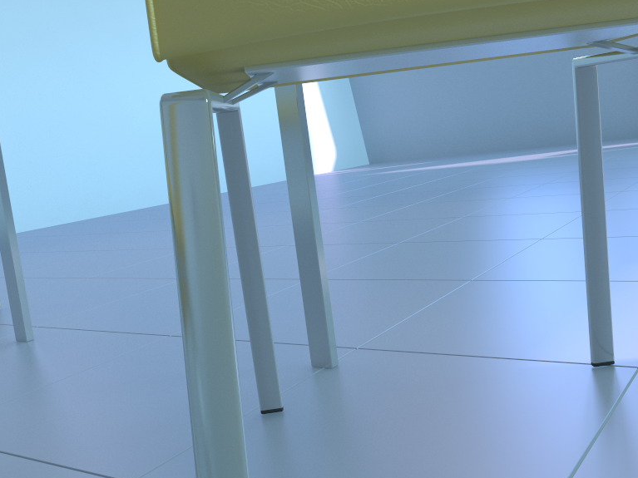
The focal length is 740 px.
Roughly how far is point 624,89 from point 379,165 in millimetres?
1840

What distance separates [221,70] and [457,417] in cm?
43

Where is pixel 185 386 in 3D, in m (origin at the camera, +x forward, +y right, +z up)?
(0.92, -0.16, -0.18)

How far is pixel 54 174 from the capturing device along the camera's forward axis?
12.5 feet

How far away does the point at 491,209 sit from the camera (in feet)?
7.23

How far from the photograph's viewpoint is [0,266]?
2.39m

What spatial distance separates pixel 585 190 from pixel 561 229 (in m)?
1.00

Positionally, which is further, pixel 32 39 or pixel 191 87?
pixel 191 87

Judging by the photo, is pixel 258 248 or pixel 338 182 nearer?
pixel 258 248

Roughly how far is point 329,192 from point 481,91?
228 centimetres

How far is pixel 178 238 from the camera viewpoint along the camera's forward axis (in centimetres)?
35

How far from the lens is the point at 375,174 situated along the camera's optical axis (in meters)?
4.57

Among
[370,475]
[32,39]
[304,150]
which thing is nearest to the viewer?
[370,475]

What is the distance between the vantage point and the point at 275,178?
5.17m

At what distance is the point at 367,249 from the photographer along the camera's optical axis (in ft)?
5.81

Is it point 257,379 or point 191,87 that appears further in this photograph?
point 191,87

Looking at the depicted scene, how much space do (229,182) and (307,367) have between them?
30 cm

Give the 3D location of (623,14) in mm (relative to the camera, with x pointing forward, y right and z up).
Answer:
(407, 171, 126)

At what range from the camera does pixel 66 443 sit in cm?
79

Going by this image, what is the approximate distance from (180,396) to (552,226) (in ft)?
3.78

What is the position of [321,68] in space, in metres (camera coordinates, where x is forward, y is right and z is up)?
(0.48, 0.00, 0.11)

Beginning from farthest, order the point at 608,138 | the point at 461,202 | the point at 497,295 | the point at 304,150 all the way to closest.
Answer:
1. the point at 608,138
2. the point at 461,202
3. the point at 497,295
4. the point at 304,150

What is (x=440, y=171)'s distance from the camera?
4.12 metres
